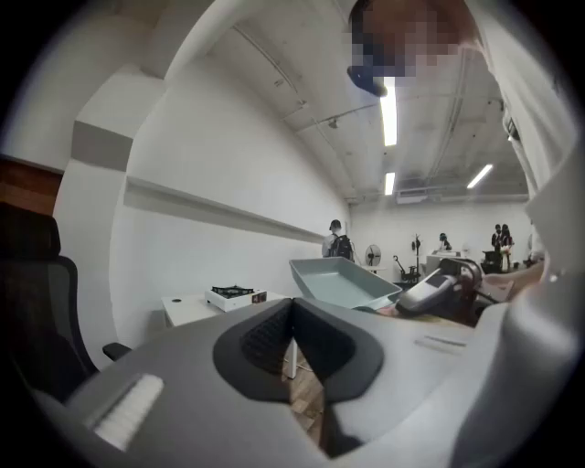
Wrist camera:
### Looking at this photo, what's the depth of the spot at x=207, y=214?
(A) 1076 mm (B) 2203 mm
A

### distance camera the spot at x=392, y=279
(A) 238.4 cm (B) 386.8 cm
B

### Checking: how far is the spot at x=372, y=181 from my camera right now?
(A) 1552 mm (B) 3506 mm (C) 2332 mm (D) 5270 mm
B

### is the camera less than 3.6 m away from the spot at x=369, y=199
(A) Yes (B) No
B

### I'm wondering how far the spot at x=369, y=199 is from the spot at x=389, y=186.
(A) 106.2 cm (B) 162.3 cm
B

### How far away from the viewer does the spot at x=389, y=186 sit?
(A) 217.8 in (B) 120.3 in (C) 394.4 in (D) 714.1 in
B

